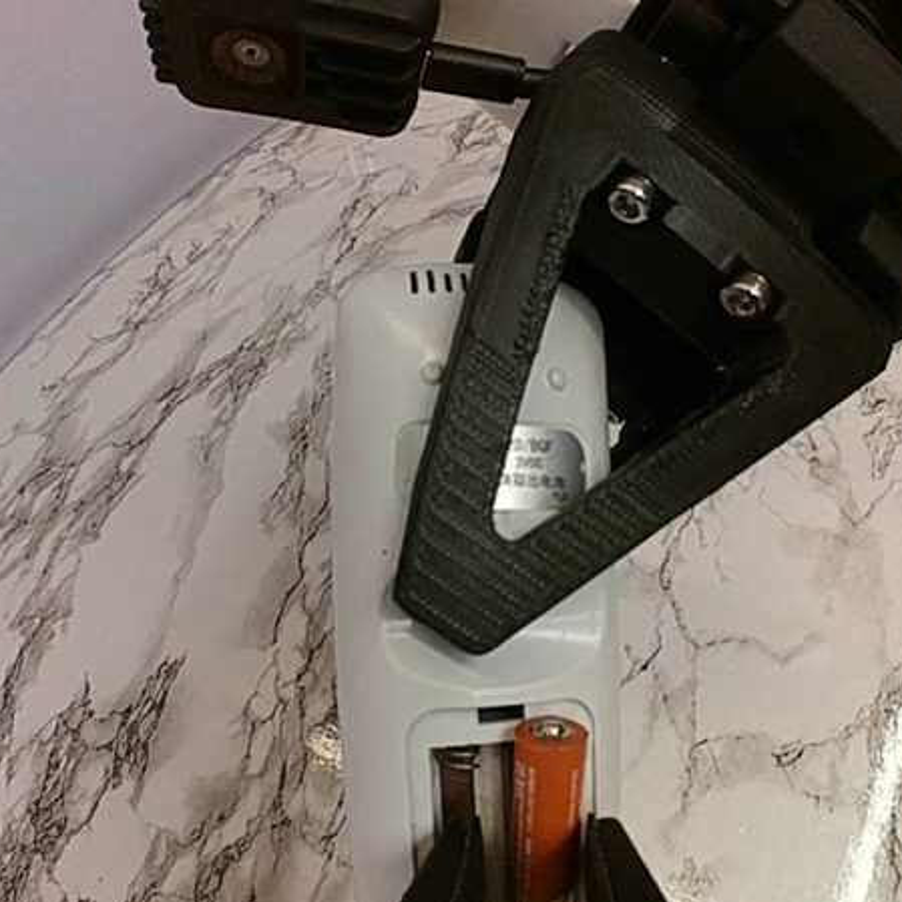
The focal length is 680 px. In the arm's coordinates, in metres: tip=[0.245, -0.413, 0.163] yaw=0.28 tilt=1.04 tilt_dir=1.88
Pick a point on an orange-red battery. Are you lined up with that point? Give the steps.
Orange-red battery: pixel (549, 824)
Where the gripper would land if lowered straight down: (533, 848)
Error right in the image ≈ 0.003 m
Error up in the image ≈ 0.003 m
Image right, in the arm's axes = (cos(yaw), sin(yaw)) = (cos(0.28), sin(0.28)) = (0.961, 0.276)
Image up, in the arm's axes = (-sin(yaw), cos(yaw)) = (-0.276, 0.961)
Move = error right * image right + error up * image up = 0.003 * (0.961, 0.276) + 0.003 * (-0.276, 0.961) = (0.002, 0.004) m
New position = tip + move = (0.245, -0.413) + (0.002, 0.004) = (0.247, -0.409) m
Distance to move = sqrt(0.002^2 + 0.004^2) = 0.004 m
Lined up (within 0.02 m)? 0.004 < 0.02, so yes
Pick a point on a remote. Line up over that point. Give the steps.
Remote: pixel (376, 605)
Where the gripper would land if lowered straight down: (533, 848)
Error right in the image ≈ -0.020 m
Error up in the image ≈ 0.031 m
Image right, in the arm's axes = (cos(yaw), sin(yaw)) = (cos(0.28), sin(0.28)) = (0.961, 0.276)
Image up, in the arm's axes = (-sin(yaw), cos(yaw)) = (-0.276, 0.961)
Move = error right * image right + error up * image up = -0.020 * (0.961, 0.276) + 0.031 * (-0.276, 0.961) = (-0.028, 0.024) m
New position = tip + move = (0.245, -0.413) + (-0.028, 0.024) = (0.217, -0.389) m
Distance to move = sqrt((-0.028)^2 + 0.024^2) = 0.037 m
Lined up before moving (within 0.02 m)? 0.037 >= 0.02, so no
